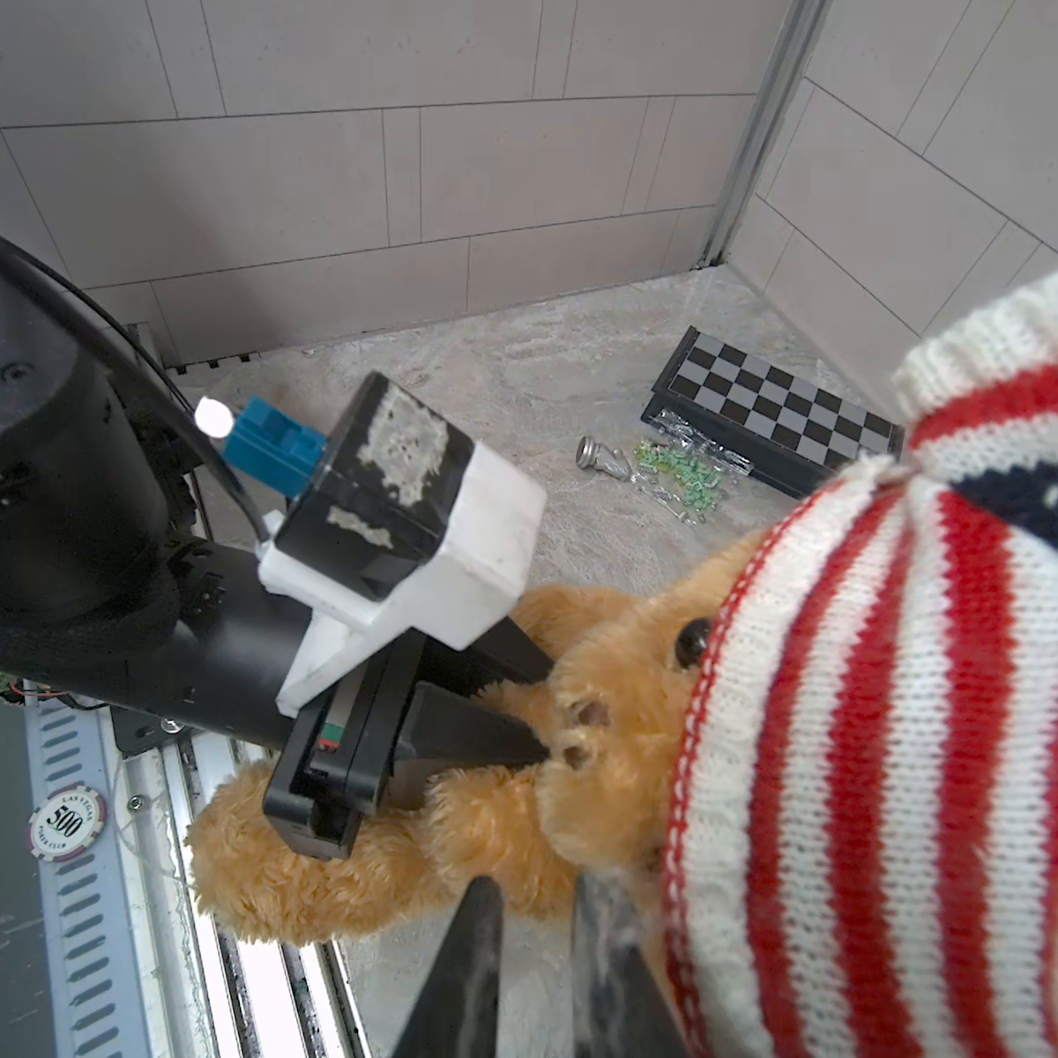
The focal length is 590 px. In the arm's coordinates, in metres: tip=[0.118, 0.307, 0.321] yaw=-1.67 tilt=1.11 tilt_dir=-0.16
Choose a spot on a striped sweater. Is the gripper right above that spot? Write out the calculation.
Striped sweater: at (1036, 817)
Going straight down, the gripper lands at: (449, 1004)
Offset right in the image ≈ 0.065 m
Offset up in the image ≈ 0.005 m
Image right, in the arm's axes = (cos(yaw), sin(yaw)) = (cos(-1.67), sin(-1.67)) = (-0.099, -0.995)
Image up, in the arm's axes = (-sin(yaw), cos(yaw)) = (0.995, -0.099)
Move = offset right * image right + offset up * image up = 0.065 * (-0.099, -0.995) + 0.005 * (0.995, -0.099) = (-0.001, -0.065) m
Goal = tip + move = (0.118, 0.307) + (-0.001, -0.065) = (0.117, 0.242) m
Distance to move = sqrt((-0.001)^2 + (-0.065)^2) = 0.065 m
Lined up (within 0.02 m)? 0.065 >= 0.02, so no
